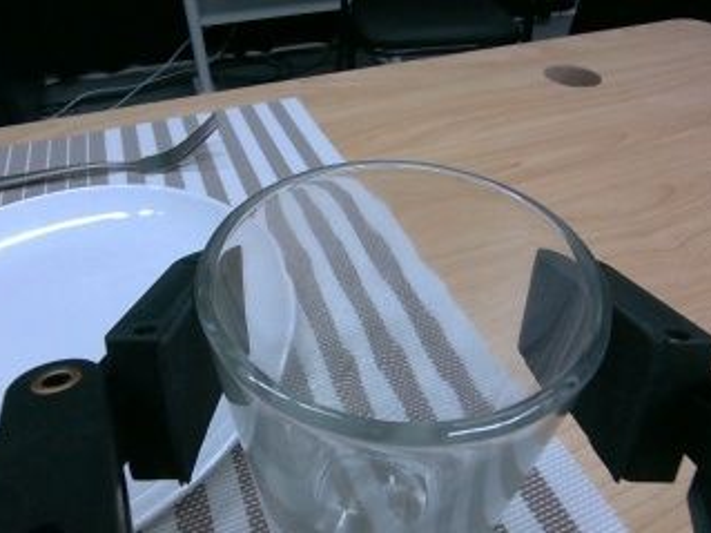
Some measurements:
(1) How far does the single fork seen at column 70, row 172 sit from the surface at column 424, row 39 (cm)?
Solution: approximately 82.6 cm
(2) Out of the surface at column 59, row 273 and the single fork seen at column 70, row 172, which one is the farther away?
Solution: the single fork seen at column 70, row 172
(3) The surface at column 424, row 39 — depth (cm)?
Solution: approximately 95.7 cm
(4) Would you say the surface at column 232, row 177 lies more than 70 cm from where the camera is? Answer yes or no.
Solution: no
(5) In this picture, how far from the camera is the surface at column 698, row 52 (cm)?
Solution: approximately 46.1 cm
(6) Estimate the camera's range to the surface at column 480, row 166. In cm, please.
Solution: approximately 32.1 cm
